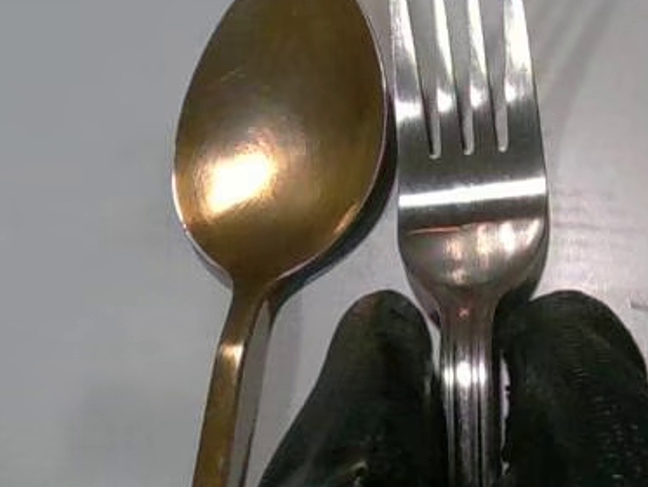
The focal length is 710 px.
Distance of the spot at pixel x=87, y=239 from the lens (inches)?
5.9in.
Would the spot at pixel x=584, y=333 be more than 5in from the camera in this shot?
No.
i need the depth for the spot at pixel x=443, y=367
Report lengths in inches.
3.7in.
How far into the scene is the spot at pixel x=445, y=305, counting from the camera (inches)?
3.9in.
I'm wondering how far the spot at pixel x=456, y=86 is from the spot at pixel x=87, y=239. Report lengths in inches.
3.2in.
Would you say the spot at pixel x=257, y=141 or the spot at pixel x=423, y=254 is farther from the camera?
The spot at pixel x=257, y=141.
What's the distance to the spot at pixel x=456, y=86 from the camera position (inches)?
4.6in.
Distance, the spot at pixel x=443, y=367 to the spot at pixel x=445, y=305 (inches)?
0.4in.
